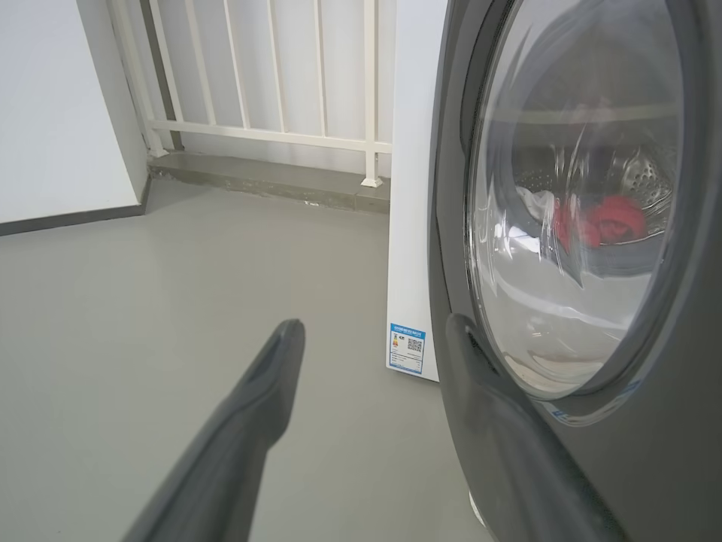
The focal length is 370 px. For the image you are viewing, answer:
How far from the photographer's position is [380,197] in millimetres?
1291

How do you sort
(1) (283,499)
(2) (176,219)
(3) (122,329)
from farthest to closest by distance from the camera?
(2) (176,219)
(3) (122,329)
(1) (283,499)

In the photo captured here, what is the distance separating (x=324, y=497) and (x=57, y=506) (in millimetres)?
376

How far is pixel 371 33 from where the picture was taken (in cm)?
103.1

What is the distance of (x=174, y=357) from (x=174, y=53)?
1149 millimetres

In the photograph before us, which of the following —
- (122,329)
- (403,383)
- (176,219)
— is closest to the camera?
(403,383)

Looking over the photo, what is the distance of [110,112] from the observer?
4.104 ft

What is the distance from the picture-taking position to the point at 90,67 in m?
1.16

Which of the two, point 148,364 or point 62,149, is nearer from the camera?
point 148,364

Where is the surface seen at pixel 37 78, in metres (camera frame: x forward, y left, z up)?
(1.152, 1.004, 0.597)

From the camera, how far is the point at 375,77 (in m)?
1.10

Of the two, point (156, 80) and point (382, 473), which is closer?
point (382, 473)

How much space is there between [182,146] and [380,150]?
95.5 cm

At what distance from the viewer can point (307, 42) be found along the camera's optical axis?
45.19 inches

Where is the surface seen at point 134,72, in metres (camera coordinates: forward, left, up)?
(1.409, 0.856, 0.749)

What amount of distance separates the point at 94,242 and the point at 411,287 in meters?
1.17

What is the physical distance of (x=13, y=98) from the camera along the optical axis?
45.98 inches

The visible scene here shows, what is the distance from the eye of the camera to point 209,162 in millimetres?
1597

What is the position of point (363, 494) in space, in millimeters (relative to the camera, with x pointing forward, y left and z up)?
(540, -4, -321)

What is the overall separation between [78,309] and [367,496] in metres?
0.85

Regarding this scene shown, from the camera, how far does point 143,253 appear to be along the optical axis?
3.858ft

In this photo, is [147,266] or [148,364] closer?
[148,364]

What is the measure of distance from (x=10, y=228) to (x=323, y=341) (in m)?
1.32
